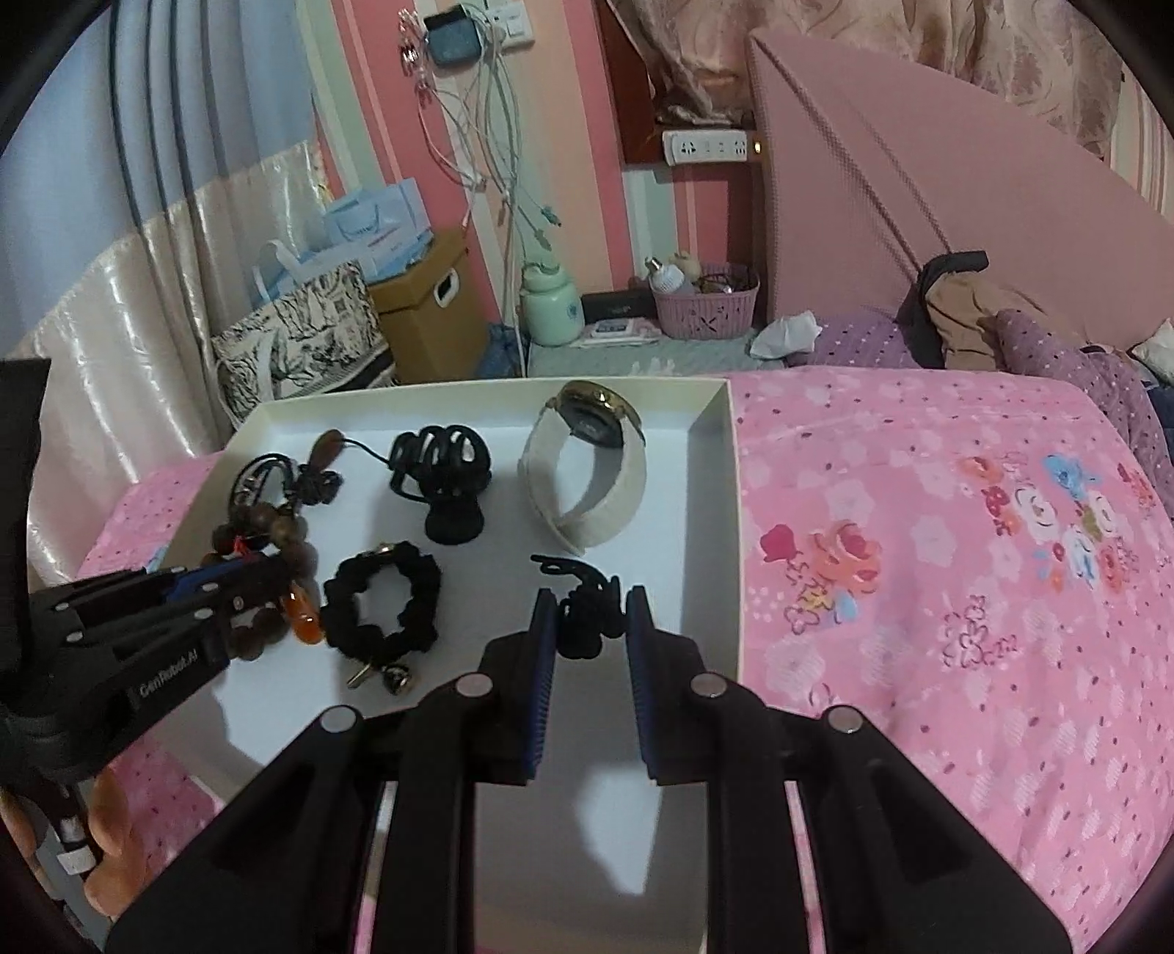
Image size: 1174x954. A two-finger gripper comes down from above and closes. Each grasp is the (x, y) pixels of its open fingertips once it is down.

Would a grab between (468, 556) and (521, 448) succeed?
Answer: No

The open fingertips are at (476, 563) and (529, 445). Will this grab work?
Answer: No

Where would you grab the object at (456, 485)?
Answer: [[392, 528], [511, 451]]

